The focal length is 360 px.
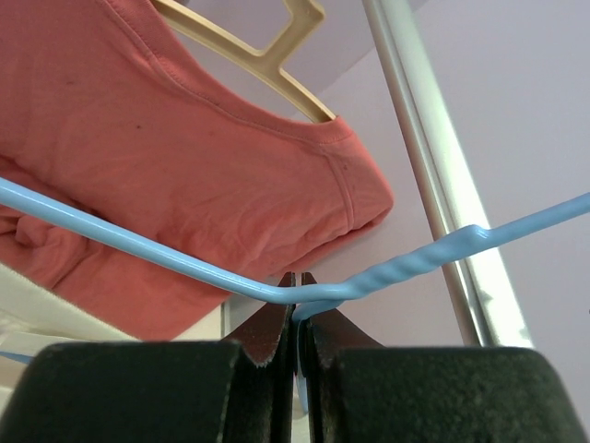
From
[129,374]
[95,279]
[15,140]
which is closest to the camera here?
[129,374]

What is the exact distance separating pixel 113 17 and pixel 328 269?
354 mm

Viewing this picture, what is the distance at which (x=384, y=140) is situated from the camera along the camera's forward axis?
46.1 centimetres

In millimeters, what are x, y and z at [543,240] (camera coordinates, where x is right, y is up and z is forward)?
(207, -11, 307)

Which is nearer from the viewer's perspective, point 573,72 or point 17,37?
point 17,37

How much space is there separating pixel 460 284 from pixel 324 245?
336mm

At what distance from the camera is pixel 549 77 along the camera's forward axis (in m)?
0.334

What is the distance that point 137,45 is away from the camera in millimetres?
230

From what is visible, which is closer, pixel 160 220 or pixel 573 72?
pixel 573 72

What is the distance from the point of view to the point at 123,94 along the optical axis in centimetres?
26.8

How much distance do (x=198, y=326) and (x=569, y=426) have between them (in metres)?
0.544

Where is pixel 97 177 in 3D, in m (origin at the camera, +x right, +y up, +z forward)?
(-0.208, 0.050, 0.365)

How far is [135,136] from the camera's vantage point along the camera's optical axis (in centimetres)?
30.8

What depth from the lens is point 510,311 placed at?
0.117 metres

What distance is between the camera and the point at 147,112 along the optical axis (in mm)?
282

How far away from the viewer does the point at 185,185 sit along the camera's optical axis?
37.2cm

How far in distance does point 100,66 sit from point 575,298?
0.394 m
